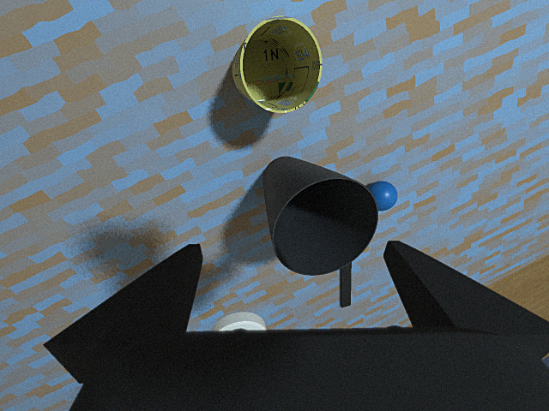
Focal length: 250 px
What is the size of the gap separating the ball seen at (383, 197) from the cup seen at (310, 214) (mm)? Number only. 79
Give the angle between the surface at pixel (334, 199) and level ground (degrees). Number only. 82
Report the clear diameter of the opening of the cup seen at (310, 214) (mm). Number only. 87
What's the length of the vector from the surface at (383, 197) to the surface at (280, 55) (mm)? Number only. 200
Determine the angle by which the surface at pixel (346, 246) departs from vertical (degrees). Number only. 6
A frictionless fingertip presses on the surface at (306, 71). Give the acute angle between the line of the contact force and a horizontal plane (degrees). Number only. 1
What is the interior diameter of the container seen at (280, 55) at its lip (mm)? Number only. 57
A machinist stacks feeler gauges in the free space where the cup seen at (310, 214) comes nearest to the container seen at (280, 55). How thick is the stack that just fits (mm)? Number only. 47
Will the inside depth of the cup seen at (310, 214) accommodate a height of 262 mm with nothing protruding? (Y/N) N.
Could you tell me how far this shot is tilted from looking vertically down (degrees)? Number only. 29
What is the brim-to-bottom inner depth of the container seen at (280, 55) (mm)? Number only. 79
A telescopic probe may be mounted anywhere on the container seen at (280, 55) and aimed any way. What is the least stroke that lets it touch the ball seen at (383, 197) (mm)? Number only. 162
